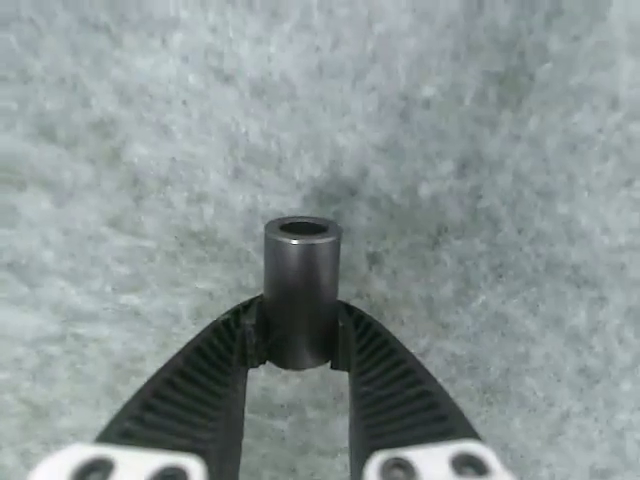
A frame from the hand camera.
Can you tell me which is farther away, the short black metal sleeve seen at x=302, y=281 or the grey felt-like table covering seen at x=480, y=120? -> the grey felt-like table covering
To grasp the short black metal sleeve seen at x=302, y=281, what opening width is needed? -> 0.8 inches
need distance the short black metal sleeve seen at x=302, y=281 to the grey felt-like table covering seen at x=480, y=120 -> 2.9 inches
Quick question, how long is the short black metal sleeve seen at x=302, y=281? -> 1.6 inches
